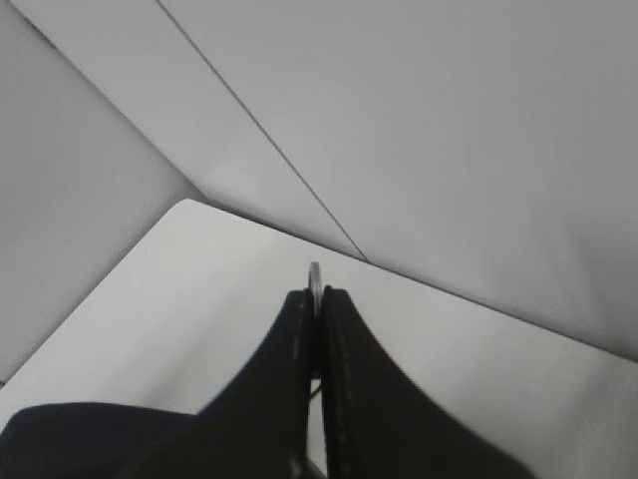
Is distance camera to the surface at (176, 66) smaller than 0.6 metres? Write 1 for yes and 0 for no. 1
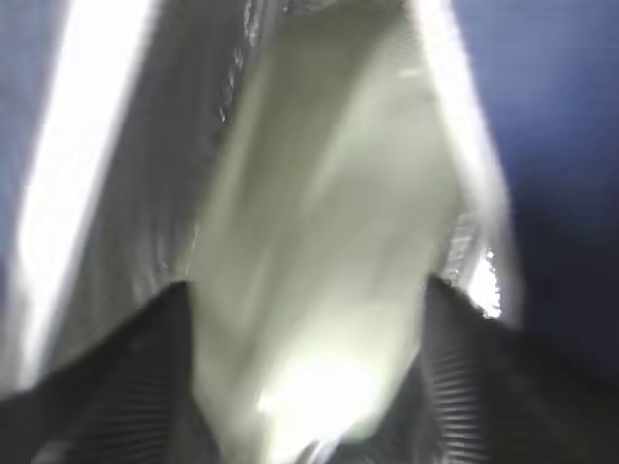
Is distance camera to the surface at (109, 381) smaller than 0.2 metres? Write 1 for yes and 0 for no. 1
